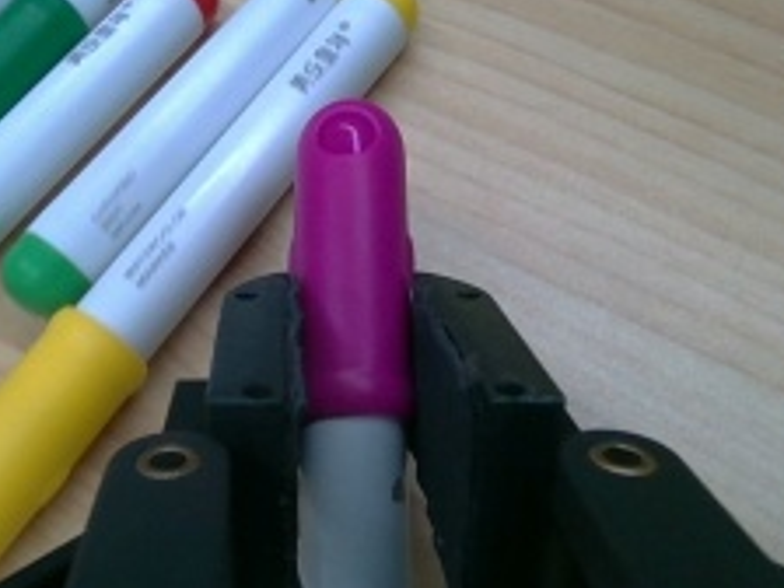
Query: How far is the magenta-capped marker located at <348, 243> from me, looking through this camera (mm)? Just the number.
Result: 96
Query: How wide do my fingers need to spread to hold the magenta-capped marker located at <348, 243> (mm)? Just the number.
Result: 15
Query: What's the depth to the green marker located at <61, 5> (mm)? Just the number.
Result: 148
